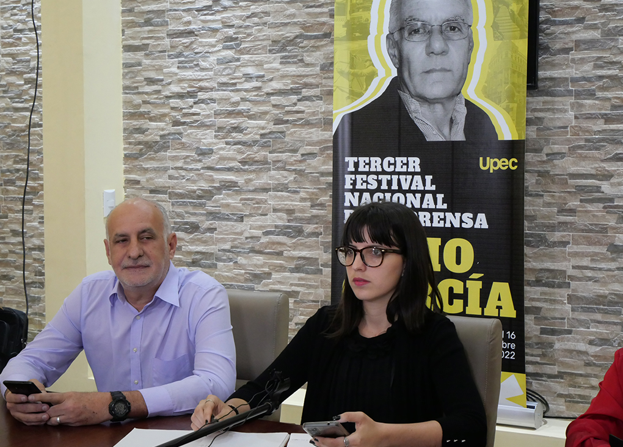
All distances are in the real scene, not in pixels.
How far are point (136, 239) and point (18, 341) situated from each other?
97 centimetres

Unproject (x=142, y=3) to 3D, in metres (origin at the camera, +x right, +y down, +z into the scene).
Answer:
(-1.08, -1.40, 3.82)

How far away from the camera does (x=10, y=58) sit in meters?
4.08

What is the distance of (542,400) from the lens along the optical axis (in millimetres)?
3098

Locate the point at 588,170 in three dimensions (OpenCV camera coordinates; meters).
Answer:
(1.39, -0.27, 3.00)

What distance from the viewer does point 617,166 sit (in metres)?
2.96

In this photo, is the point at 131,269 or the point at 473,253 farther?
the point at 473,253

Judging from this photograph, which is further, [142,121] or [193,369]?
[142,121]

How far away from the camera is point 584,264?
3021mm

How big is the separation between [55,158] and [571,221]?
2.90 meters

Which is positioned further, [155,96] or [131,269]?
[155,96]

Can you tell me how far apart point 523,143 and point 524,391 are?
116cm

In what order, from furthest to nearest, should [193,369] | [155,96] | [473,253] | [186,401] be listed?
[155,96], [473,253], [193,369], [186,401]

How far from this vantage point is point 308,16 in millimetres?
3479

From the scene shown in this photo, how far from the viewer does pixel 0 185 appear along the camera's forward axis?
4.19 metres

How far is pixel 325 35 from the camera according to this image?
3.45m

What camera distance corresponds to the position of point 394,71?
2.90 meters

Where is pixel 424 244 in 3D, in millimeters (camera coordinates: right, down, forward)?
(312, 58, 1647)

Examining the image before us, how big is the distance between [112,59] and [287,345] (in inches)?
107

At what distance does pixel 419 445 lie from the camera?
4.41 feet

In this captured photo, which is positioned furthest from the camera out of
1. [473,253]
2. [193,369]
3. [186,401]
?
[473,253]

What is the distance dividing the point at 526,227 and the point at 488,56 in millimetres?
920

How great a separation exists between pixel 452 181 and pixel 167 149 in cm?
189
